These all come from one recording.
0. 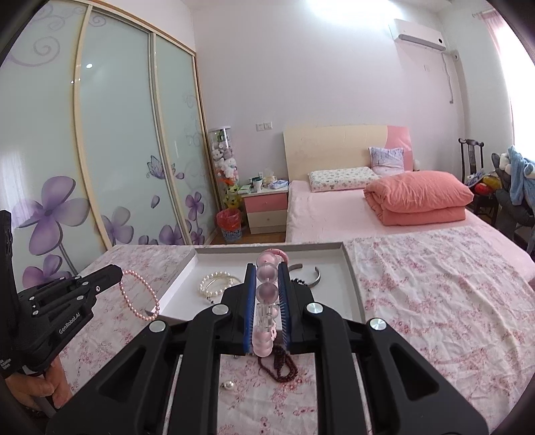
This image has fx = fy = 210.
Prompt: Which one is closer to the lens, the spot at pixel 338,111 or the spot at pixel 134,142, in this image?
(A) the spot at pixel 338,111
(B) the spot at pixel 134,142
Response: (B) the spot at pixel 134,142

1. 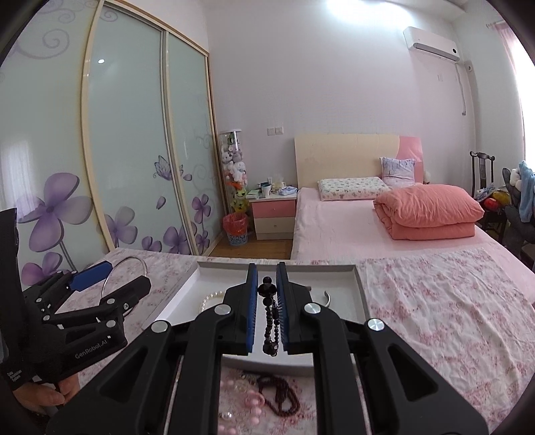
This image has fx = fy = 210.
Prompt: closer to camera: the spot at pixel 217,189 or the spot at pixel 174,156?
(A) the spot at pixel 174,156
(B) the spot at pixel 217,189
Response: (A) the spot at pixel 174,156

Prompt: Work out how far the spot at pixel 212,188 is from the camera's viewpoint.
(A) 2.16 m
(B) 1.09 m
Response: (A) 2.16 m

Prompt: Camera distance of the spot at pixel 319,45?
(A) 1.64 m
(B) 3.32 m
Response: (A) 1.64 m

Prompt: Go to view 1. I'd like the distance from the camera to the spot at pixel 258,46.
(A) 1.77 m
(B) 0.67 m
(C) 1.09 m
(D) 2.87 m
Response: (A) 1.77 m

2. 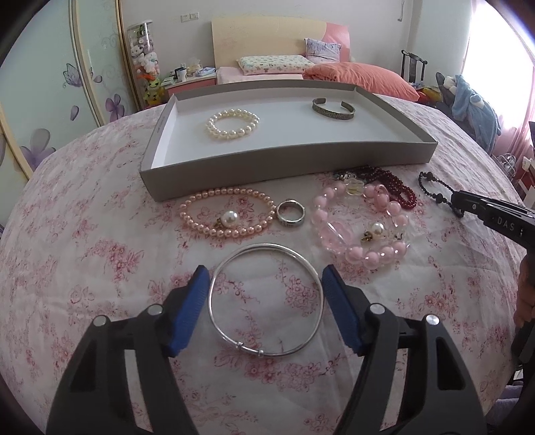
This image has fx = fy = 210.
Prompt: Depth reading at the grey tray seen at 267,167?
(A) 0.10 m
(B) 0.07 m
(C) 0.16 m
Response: (C) 0.16 m

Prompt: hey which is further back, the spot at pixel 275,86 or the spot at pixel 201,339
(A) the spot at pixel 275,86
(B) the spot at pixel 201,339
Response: (A) the spot at pixel 275,86

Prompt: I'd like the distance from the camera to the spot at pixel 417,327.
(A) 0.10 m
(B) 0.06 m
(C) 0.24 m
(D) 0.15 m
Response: (B) 0.06 m

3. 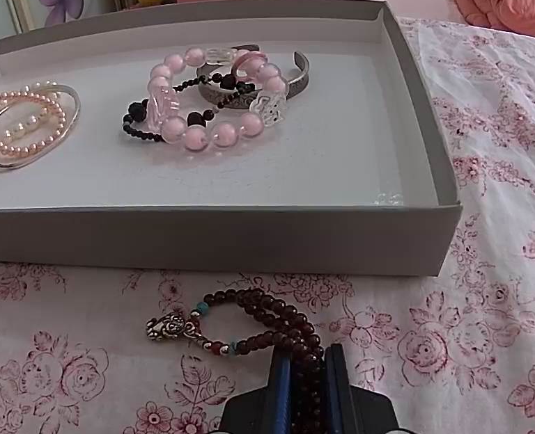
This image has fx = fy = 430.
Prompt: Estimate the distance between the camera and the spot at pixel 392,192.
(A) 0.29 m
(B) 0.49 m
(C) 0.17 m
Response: (C) 0.17 m

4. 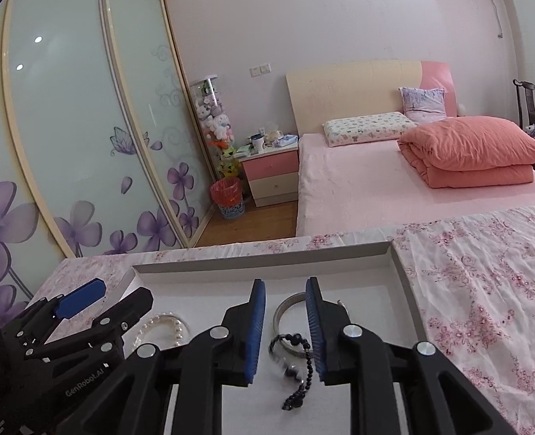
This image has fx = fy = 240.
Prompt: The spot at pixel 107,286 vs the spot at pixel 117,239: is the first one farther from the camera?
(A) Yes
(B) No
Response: (B) No

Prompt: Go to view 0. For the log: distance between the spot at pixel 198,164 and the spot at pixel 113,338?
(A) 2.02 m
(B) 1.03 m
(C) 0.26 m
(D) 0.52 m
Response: (A) 2.02 m

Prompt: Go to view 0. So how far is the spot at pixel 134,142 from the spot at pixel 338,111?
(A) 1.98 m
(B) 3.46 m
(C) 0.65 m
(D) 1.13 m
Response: (A) 1.98 m

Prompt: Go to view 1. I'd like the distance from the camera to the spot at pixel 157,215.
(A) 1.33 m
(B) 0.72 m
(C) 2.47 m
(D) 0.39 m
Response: (A) 1.33 m

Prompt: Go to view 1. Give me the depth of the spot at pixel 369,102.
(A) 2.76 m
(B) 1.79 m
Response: (B) 1.79 m

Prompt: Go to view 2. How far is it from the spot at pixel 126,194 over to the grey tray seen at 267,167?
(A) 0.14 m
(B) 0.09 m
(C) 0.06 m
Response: (A) 0.14 m

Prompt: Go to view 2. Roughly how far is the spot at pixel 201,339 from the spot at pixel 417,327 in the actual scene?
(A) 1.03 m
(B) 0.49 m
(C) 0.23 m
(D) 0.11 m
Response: (D) 0.11 m

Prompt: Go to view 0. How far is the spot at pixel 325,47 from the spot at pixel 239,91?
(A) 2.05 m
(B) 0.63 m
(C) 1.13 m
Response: (C) 1.13 m

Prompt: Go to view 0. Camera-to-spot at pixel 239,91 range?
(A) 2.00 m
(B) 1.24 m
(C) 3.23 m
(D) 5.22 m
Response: (A) 2.00 m

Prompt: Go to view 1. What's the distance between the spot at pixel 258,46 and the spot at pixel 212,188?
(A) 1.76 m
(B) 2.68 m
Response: (A) 1.76 m

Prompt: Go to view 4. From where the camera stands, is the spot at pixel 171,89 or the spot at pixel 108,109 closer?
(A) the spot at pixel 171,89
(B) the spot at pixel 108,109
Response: (B) the spot at pixel 108,109

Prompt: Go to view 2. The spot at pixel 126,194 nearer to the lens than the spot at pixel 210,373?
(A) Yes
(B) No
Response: (B) No

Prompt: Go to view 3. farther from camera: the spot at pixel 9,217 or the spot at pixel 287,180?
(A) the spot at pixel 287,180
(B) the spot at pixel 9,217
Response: (A) the spot at pixel 287,180

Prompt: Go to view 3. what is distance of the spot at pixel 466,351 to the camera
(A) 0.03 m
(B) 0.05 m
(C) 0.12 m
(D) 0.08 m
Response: (C) 0.12 m

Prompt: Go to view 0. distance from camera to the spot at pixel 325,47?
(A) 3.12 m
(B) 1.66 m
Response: (B) 1.66 m

